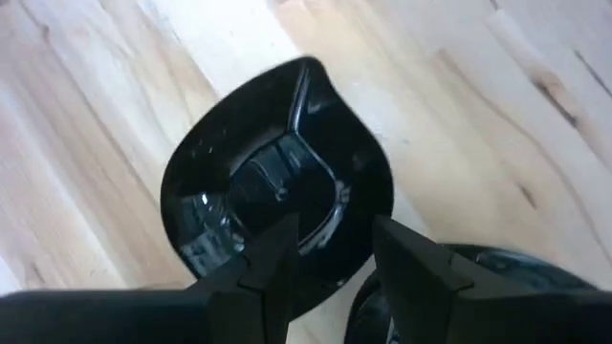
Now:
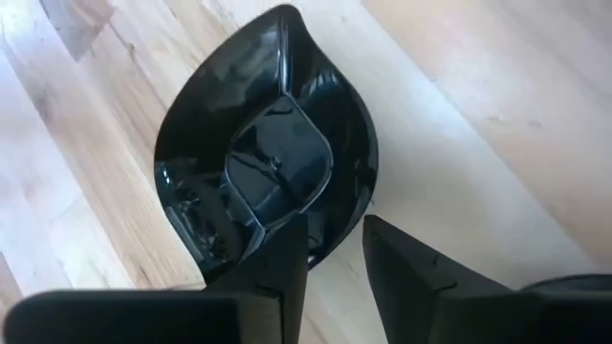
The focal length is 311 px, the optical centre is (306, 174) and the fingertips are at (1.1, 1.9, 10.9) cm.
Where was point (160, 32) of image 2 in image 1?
[84, 19]
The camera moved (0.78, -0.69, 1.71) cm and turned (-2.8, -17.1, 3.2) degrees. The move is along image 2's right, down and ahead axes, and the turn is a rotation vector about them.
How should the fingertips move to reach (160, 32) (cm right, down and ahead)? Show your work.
In image 1: (84, 19)
Lens distortion: small
Corrected for the turn = (84, 19) rotated by (2.8, 17.1, -3.2) degrees = (192, 33)
Parallax in x = 192 - 160 = 32 px
Pixels from centre = 192 - 306 = -114 px
Depth = (focal length * move right - pixels from centre * move ahead) / parallax = (311 * 0.78 - (-114) * 1.71) / 32 = (242.58 - (-194.94)) / 32 = 437.52 / 32 = 13.7 cm
Right of the camera = (x - centre x) * depth / focal length = (160 - 306) * 13.7 / 311 = -6.4 cm
Down from the camera = (y - centre y) * depth / focal length = (32 - 174) * 13.7 / 311 = -6.3 cm
From the fingertips = (right, down, depth) - fingertips = (-6.4, -6.3, 13.7) - (1.1, 1.9, 10.9) = (-7.5, -8.2, 2.8) cm
Between the fingers? no
